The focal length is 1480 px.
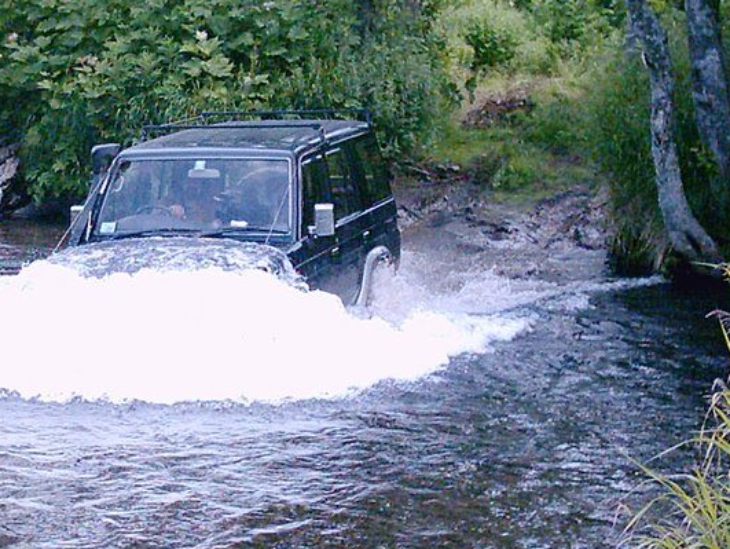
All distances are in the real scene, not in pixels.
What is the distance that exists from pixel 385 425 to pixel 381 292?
3.38 m

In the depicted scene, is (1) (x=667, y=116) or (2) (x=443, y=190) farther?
(2) (x=443, y=190)

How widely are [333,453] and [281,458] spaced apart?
391 millimetres

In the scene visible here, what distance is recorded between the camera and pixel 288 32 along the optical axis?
21775 mm

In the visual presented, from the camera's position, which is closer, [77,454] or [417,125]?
[77,454]

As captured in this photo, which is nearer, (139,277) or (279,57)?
(139,277)

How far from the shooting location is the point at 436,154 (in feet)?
75.1

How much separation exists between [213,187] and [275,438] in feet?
9.28

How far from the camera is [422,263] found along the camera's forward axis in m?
18.2

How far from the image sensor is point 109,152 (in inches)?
510

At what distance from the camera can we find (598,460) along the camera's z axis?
10026mm

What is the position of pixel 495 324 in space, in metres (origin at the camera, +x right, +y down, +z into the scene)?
(1.23, 0.47, 14.43)

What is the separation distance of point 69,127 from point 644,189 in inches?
341

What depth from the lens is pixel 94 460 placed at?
9.65 metres

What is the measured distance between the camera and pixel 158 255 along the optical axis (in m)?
11.6

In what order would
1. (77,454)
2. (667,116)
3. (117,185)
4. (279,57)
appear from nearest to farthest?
(77,454) < (117,185) < (667,116) < (279,57)

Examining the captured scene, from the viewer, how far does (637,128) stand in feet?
57.1

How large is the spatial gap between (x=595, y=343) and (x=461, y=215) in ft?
23.7

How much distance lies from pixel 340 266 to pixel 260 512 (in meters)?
4.16

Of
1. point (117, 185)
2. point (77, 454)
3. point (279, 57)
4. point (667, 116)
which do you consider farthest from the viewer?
point (279, 57)

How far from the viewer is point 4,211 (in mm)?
22613

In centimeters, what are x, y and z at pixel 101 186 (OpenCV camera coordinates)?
(-228, -76, 1261)

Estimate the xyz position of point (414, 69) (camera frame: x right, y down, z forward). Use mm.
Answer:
(717, -3027, 22020)
